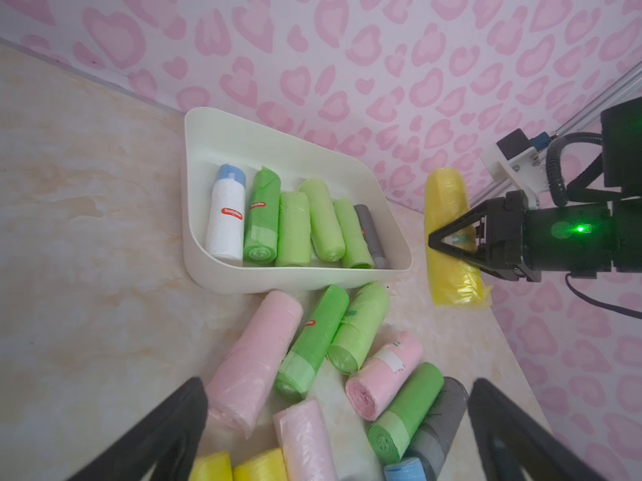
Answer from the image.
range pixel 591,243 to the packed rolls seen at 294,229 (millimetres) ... 320
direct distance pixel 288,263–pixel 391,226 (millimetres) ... 236
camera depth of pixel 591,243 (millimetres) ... 191
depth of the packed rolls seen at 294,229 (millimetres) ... 398
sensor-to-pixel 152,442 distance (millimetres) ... 72
